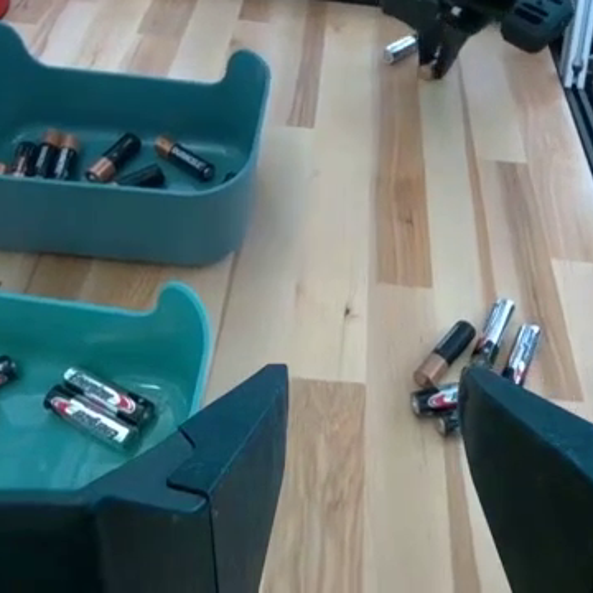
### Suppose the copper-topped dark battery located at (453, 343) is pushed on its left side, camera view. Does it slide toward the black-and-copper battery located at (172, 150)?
No

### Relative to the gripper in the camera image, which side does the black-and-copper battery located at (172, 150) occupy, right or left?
Left

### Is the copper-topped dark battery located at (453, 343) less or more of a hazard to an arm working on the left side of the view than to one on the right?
Less

